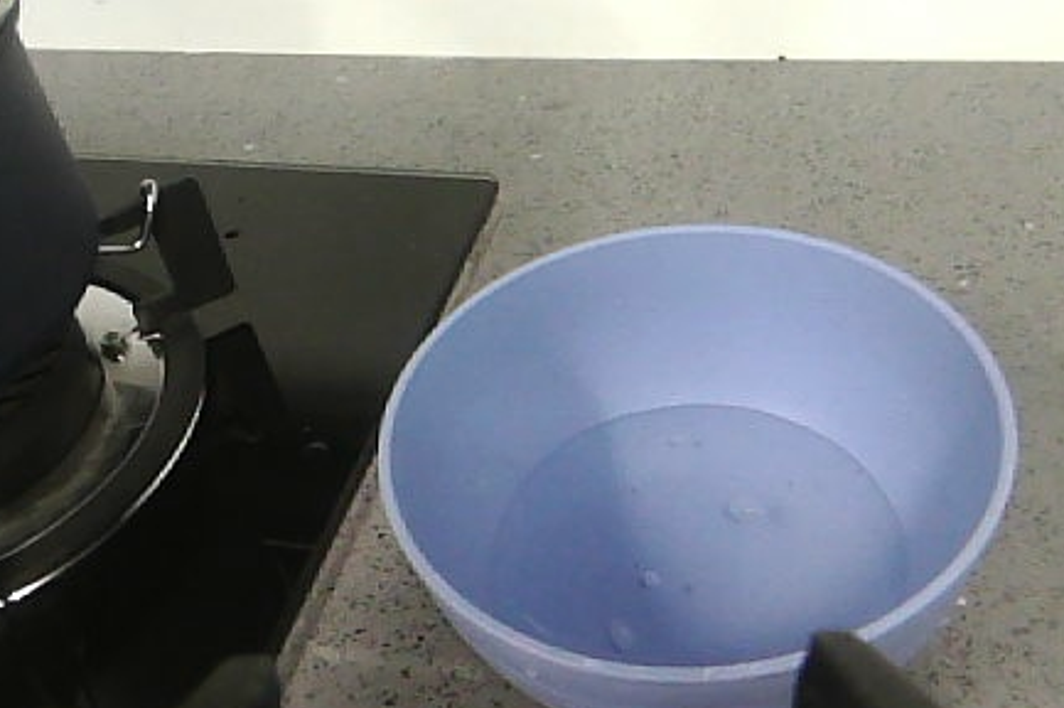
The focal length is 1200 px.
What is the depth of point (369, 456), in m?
0.386
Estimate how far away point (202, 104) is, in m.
0.564
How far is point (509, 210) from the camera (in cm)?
47.7
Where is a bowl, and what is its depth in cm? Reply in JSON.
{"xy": [689, 448], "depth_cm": 34.9}
